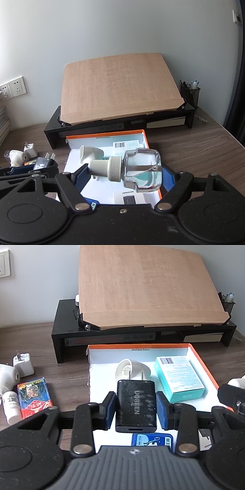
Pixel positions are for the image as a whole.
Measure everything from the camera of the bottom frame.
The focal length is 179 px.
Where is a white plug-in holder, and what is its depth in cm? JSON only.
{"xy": [133, 372], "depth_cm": 29.6}
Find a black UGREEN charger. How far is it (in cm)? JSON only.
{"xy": [136, 405], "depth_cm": 13.7}
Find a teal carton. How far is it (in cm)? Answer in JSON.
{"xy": [178, 379], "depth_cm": 32.2}
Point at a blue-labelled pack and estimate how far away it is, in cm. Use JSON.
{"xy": [152, 440], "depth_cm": 22.3}
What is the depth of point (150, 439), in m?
0.22
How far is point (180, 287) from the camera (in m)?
0.43
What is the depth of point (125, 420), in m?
0.13
